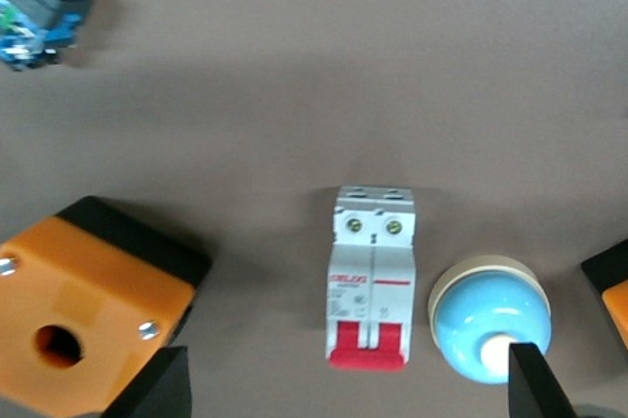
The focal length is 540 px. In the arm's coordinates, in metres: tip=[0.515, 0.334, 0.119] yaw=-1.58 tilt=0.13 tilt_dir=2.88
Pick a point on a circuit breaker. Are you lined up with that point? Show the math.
Circuit breaker: at (370, 275)
Spot straight below the gripper: (361, 267)
Offset right in the image ≈ 0.004 m
Offset up in the image ≈ -0.003 m
Image right, in the arm's axes = (cos(yaw), sin(yaw)) = (cos(-1.58), sin(-1.58)) = (-0.009, -1.000)
Image up, in the arm's axes = (-sin(yaw), cos(yaw)) = (1.000, -0.009)
Move = offset right * image right + offset up * image up = 0.004 * (-0.009, -1.000) + (-0.003) * (1.000, -0.009) = (-0.003, -0.004) m
Target = tip + move = (0.515, 0.334) + (-0.003, -0.004) = (0.512, 0.330) m
Length of the move = sqrt((-0.003)^2 + (-0.004)^2) = 0.005 m
Lined up (within 0.02 m)? 0.005 < 0.02, so yes
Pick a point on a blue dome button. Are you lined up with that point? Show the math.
Blue dome button: at (489, 320)
Spot straight below the gripper: (361, 267)
Offset right in the image ≈ 0.058 m
Offset up in the image ≈ -0.040 m
Image right, in the arm's axes = (cos(yaw), sin(yaw)) = (cos(-1.58), sin(-1.58)) = (-0.009, -1.000)
Image up, in the arm's axes = (-sin(yaw), cos(yaw)) = (1.000, -0.009)
Move = offset right * image right + offset up * image up = 0.058 * (-0.009, -1.000) + (-0.040) * (1.000, -0.009) = (-0.041, -0.058) m
Target = tip + move = (0.515, 0.334) + (-0.041, -0.058) = (0.474, 0.276) m
Length of the move = sqrt((-0.041)^2 + (-0.058)^2) = 0.071 m
Lined up (within 0.02 m)? 0.071 >= 0.02, so no
